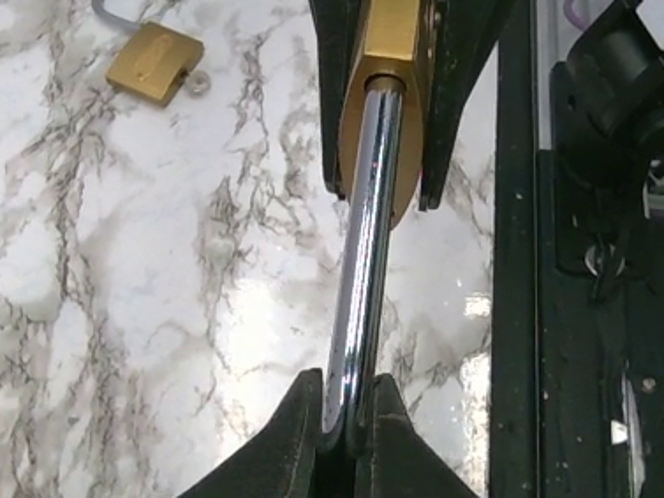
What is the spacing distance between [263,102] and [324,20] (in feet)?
1.408

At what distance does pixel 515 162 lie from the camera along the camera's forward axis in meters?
0.561

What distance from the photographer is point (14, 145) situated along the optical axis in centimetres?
54.7

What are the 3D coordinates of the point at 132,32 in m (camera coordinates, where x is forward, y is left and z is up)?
(0.600, 0.165, 0.180)

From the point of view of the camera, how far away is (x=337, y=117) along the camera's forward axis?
0.537 ft

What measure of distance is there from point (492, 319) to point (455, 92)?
14.31 inches

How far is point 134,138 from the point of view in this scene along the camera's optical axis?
0.554 m

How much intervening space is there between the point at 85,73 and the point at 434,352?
1.179 feet

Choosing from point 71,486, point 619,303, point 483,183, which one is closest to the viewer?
point 71,486

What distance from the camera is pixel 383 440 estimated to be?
101 mm

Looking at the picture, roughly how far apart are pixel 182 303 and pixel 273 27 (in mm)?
263

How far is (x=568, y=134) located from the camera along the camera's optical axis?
21.09 inches

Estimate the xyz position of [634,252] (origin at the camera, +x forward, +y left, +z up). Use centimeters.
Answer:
(51.6, -23.3, -0.3)

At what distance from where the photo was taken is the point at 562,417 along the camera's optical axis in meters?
0.462

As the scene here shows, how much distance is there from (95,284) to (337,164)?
369mm

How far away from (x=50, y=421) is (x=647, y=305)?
1.404 feet

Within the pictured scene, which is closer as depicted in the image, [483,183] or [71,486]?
[71,486]

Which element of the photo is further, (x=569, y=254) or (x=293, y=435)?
(x=569, y=254)

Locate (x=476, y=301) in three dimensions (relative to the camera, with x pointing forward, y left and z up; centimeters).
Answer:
(49.9, -10.6, -3.9)

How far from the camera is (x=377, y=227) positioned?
0.120 metres

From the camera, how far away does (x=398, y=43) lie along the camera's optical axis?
0.400 feet

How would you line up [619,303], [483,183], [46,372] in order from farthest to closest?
[483,183] → [619,303] → [46,372]

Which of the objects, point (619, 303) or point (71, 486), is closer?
point (71, 486)
